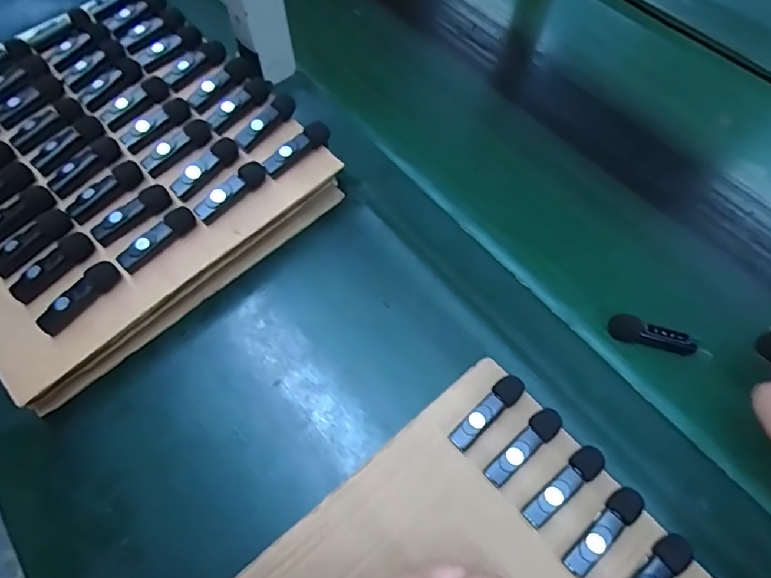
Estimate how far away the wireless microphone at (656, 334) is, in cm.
36.9
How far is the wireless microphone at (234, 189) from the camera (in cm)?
37.6
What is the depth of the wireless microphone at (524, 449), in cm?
32.4
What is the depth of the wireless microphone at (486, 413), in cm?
33.6
